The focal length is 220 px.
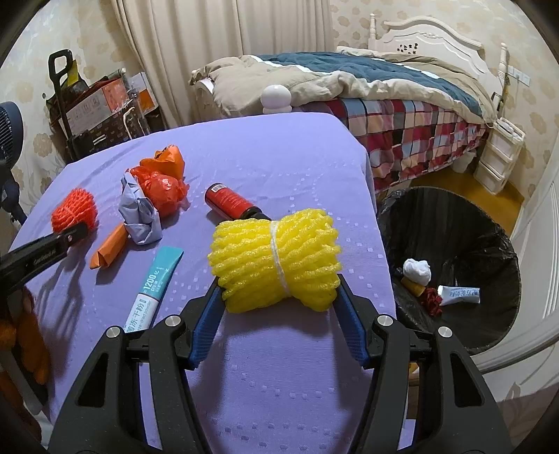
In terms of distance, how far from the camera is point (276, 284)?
0.338 feet

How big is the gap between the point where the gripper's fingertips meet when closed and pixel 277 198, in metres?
0.087

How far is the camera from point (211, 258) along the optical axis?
107 mm

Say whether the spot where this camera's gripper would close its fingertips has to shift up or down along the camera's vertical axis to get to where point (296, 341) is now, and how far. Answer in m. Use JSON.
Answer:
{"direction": "down", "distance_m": 0.029}

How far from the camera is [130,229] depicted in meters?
0.160

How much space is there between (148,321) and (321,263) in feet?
0.394

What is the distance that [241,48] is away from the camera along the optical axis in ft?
4.619

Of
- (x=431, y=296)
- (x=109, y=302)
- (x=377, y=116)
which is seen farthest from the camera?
(x=377, y=116)

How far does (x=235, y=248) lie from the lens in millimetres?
107

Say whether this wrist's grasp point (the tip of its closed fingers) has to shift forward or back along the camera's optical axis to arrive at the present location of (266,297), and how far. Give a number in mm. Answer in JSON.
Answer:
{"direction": "back", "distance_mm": 25}

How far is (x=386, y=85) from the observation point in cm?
47.4

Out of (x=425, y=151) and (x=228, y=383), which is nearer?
(x=228, y=383)

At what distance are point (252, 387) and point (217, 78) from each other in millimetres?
888

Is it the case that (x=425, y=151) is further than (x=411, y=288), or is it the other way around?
(x=425, y=151)

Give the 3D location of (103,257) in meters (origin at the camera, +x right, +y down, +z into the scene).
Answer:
(-0.155, 0.029, 0.140)

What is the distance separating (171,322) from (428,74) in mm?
1803

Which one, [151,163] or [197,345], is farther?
[151,163]

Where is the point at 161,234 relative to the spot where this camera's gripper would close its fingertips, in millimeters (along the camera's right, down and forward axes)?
(-109, -28, 45)

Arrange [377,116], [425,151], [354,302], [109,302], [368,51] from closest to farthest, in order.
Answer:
[354,302] → [109,302] → [377,116] → [425,151] → [368,51]

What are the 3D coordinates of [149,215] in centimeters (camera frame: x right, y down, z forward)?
(-11.3, -0.8, 16.2)

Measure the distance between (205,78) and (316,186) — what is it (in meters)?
1.169

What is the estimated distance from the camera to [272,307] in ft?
0.409

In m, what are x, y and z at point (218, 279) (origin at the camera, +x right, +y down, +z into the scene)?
(-0.032, 0.027, 0.104)

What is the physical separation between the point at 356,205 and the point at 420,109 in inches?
28.06

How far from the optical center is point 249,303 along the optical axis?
10.5 cm

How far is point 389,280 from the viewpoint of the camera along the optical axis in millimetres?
127

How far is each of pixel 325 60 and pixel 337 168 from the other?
970 millimetres
